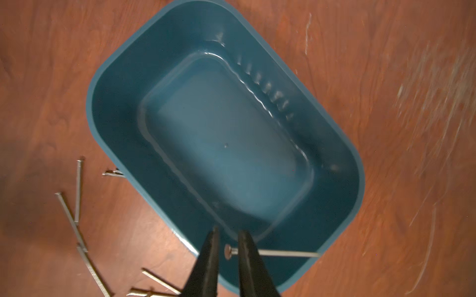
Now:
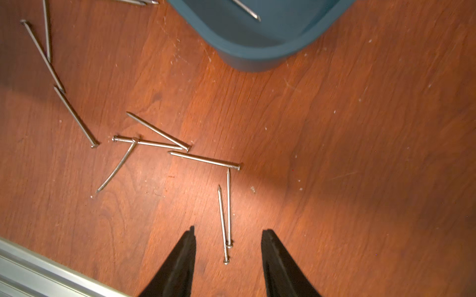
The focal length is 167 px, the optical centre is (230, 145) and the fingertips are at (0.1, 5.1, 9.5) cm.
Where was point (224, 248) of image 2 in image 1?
out of view
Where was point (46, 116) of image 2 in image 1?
[65, 270]
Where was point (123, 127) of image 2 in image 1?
[137, 280]
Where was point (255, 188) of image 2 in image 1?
out of view
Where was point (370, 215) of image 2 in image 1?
out of view
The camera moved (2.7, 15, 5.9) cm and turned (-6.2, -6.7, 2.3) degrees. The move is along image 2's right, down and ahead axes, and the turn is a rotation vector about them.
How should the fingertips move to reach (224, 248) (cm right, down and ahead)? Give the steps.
Same point in image 1: out of view, so can't triangulate
Estimated depth: about 17.2 cm
Right of the camera: about -0.6 cm
Down from the camera: about 9.9 cm
Offset = (right, down, depth) - fingertips = (-0.6, 9.9, 17.2) - (0.1, 5.1, 9.5) = (-0.7, 4.8, 7.7) cm
Between the fingers? no
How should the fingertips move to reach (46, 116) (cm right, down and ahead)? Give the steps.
Same point in image 1: (65, 270)
Lens distortion: small, but non-square pixels can throw off triangulation
Estimated depth: about 17.3 cm
Right of the camera: about -19.1 cm
Down from the camera: about -2.8 cm
Offset = (right, down, depth) - fingertips = (-19.1, -2.8, 17.3) - (0.1, 5.1, 9.5) = (-19.2, -7.9, 7.8) cm
Between the fingers? no
